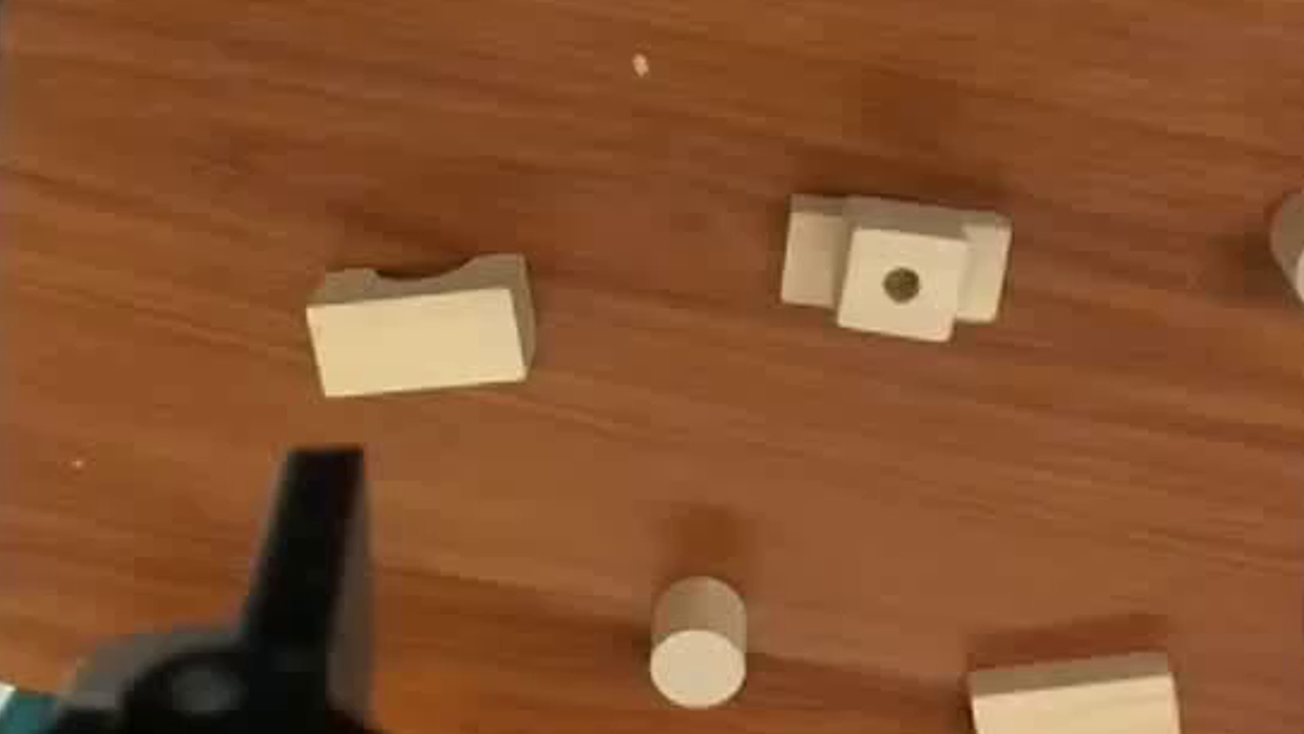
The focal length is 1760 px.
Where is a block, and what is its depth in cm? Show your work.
Position in the image: (412, 335)
Edge pixels: (311, 339), (532, 315)
Apparent size = sqrt((532 - 311)^2 + (339 - 315)^2) = 222 px
True size: about 6.6 cm
Depth = focal length * true size / apparent size = 1760 * 6.6 / 222 = 52.3 cm
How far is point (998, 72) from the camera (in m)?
0.486
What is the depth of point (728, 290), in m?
0.522
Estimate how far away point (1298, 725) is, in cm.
55.5
